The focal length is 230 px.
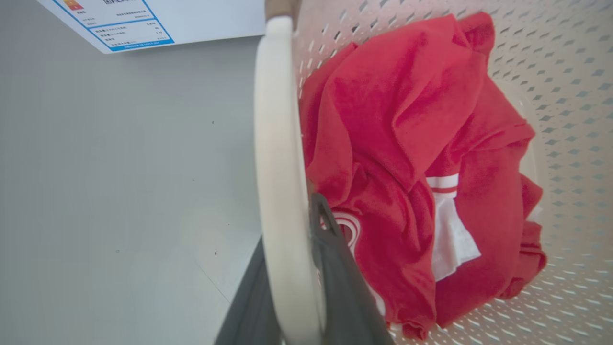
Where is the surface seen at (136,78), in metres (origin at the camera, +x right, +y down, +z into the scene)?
(-0.173, -0.107, 0.236)

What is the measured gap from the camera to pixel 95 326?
0.701 feet

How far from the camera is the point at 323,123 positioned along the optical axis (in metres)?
0.131

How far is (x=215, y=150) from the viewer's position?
0.235 meters

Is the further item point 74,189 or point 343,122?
point 74,189

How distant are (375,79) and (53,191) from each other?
31.1 centimetres

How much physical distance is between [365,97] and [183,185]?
191mm

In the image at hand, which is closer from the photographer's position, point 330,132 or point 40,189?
point 330,132

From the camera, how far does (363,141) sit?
0.143m

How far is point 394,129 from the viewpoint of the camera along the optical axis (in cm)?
13.5

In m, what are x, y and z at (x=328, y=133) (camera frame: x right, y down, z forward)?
(0.013, -0.027, 0.130)

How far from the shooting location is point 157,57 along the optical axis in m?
0.238

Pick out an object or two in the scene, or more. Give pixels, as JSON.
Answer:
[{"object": "basket", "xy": [562, 153]}]

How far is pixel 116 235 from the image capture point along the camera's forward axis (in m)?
0.223

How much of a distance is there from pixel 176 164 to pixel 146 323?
0.511ft

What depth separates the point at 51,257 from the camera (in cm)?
21.7

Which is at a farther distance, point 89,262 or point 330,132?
point 89,262

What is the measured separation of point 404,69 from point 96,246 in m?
0.302
